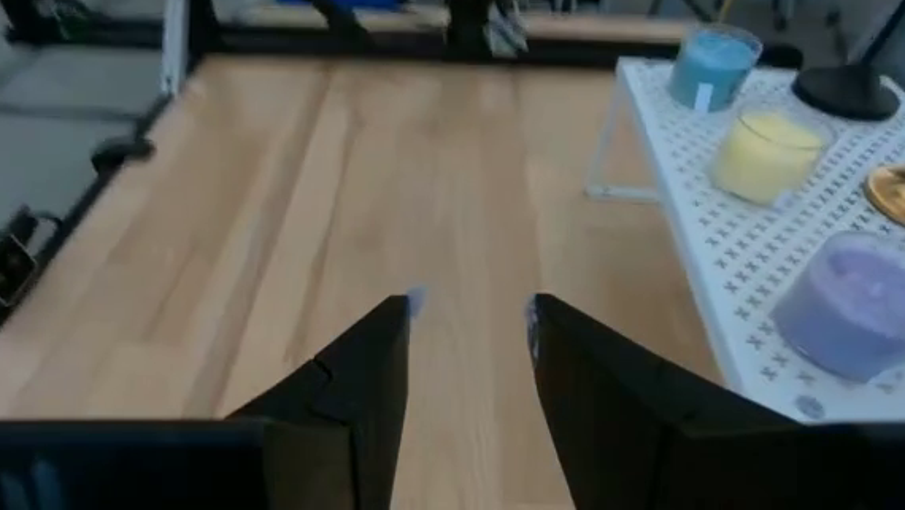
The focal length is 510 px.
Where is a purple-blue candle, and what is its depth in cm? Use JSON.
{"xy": [848, 313], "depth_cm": 20.3}
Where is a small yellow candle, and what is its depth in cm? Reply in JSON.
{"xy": [770, 150], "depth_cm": 27.6}
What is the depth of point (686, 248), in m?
0.278
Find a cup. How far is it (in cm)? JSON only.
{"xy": [721, 50], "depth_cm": 36.3}
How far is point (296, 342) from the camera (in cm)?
38.7
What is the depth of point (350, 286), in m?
0.427
